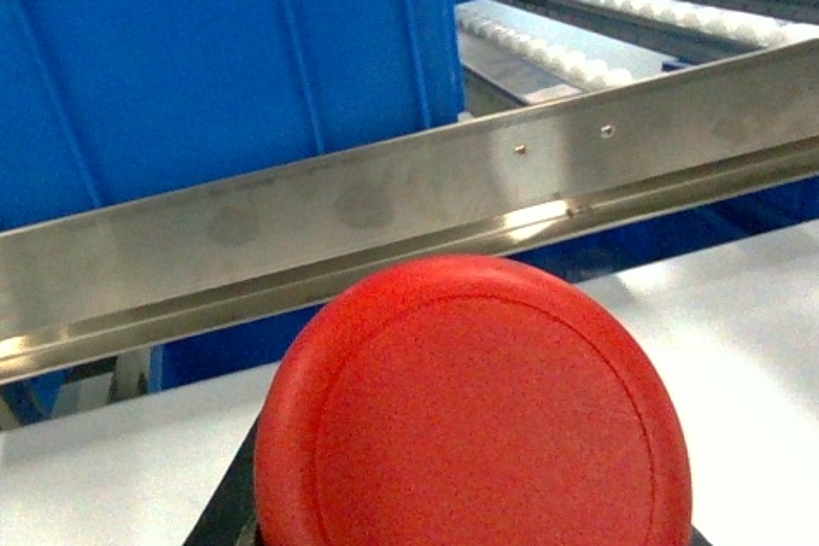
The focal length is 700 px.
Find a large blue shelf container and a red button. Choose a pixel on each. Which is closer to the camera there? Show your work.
Large blue shelf container: at (178, 47), depth ≈ 38.1 cm
Red button: at (470, 446), depth ≈ 6.3 cm
Comparison: 6.3 < 38.1
Closer to the camera: red button
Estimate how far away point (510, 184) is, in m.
0.444
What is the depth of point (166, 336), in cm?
45.4
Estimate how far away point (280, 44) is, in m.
0.388
